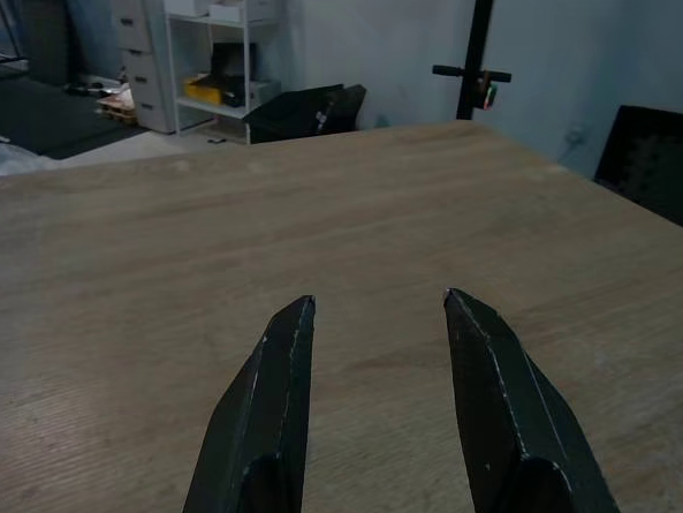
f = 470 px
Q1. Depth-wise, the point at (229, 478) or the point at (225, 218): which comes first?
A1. the point at (229, 478)

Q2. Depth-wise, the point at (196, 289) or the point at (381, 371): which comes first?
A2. the point at (381, 371)

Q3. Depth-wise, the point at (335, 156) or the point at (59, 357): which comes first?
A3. the point at (59, 357)

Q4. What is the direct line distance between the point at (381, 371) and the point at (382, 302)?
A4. approx. 66 millimeters

